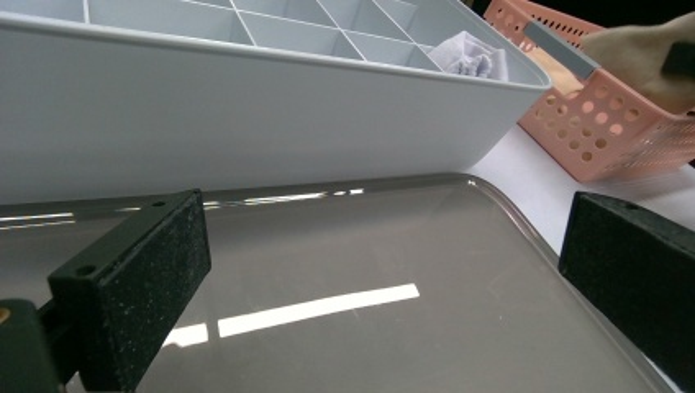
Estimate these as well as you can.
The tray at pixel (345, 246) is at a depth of 16.6 centimeters.
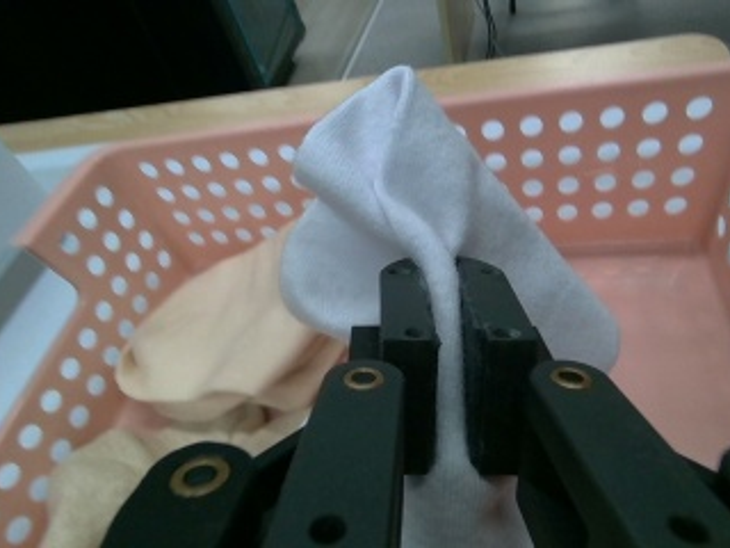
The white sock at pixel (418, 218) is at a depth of 10.8 centimeters.
